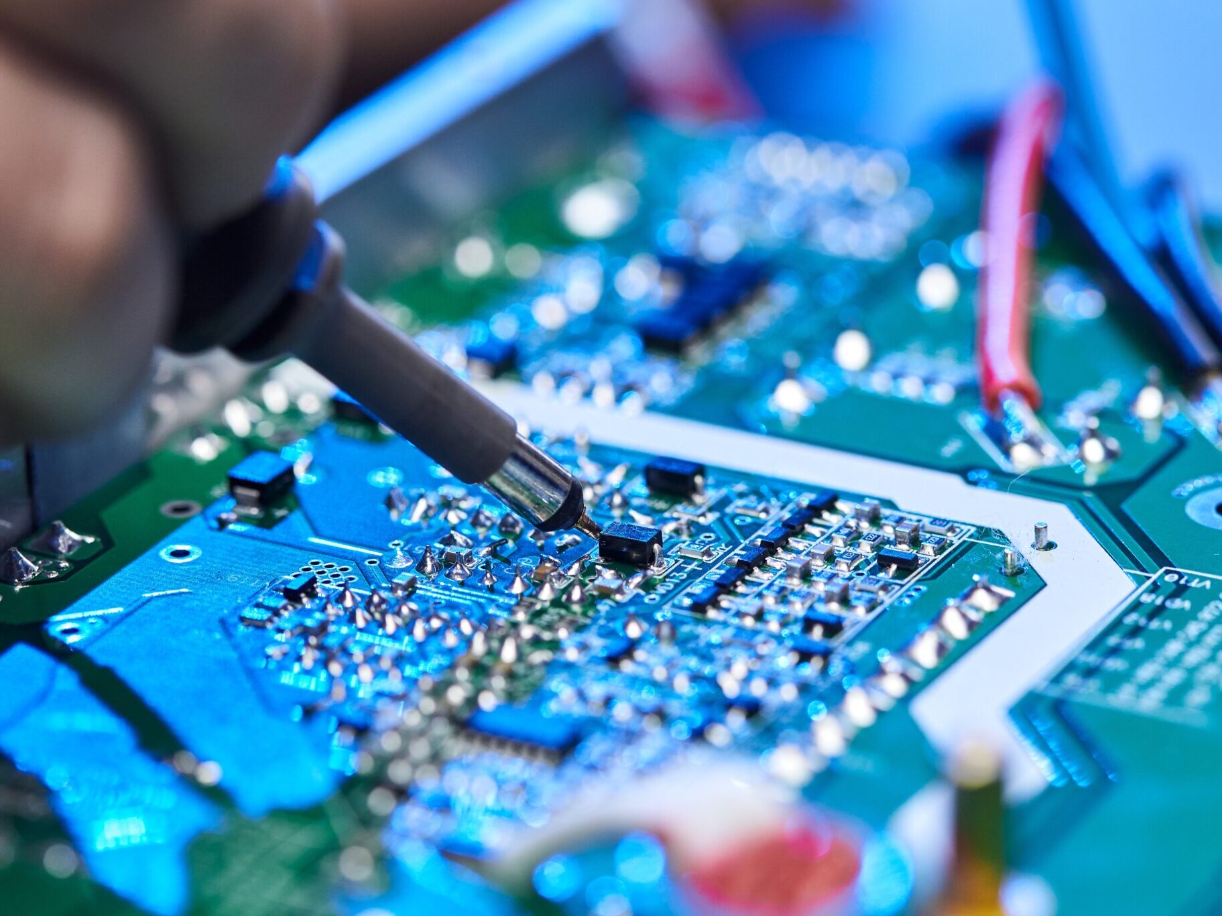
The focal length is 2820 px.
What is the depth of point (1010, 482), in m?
0.24
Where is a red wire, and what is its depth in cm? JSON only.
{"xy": [1013, 242], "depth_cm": 28.9}
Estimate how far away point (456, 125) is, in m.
0.31
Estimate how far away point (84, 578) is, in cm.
23.0
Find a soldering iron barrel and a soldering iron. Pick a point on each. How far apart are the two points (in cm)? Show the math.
Soldering iron barrel: pixel (407, 388), depth ≈ 21.8 cm
Soldering iron: pixel (356, 350), depth ≈ 21.6 cm
Difference across the image ≈ 0.5 cm
Depth difference = 21.8 - 21.6 = 0.2 cm
Straight-line distance = √(difference across the image² + depth difference²) = √(0.5² + 0.2²) = 0.5 cm
